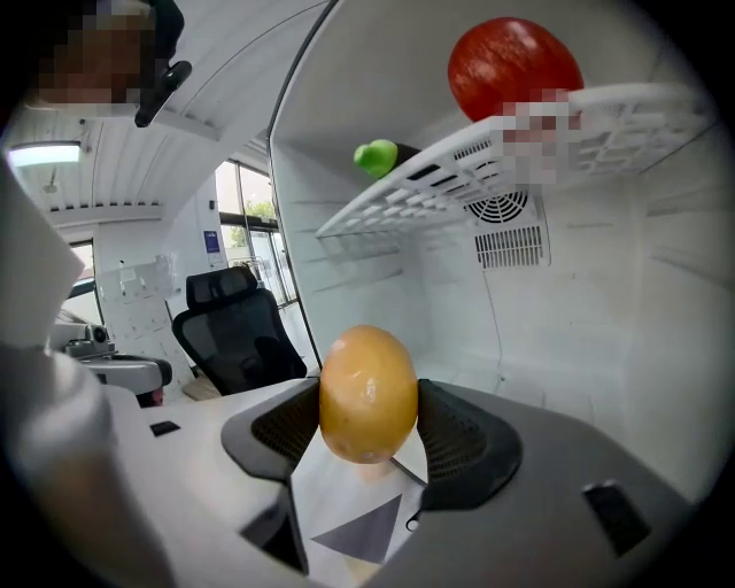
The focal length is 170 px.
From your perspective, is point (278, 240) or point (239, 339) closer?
point (239, 339)

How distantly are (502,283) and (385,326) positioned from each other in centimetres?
18.8

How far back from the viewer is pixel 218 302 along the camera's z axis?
0.652m

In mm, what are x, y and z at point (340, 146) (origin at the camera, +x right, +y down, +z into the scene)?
(-41, -225, 216)

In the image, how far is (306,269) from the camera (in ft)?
0.699

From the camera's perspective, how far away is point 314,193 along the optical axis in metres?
0.212

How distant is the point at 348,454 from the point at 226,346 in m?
0.827

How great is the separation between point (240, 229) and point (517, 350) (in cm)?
486.3

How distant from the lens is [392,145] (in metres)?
0.092

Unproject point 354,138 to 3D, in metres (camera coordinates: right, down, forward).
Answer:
(-0.019, -0.233, 0.208)

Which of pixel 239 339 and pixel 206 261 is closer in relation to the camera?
pixel 239 339

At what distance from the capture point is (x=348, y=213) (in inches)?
5.98

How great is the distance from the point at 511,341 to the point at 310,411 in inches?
10.46

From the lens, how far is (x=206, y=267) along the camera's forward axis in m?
2.458

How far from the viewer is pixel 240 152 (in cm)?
295.6

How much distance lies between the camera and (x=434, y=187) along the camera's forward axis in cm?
12.2

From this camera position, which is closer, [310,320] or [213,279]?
[310,320]

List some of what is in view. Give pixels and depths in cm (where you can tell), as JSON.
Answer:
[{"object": "fruit", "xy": [368, 394], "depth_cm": 8.7}, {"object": "wire shelf", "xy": [493, 161]}]
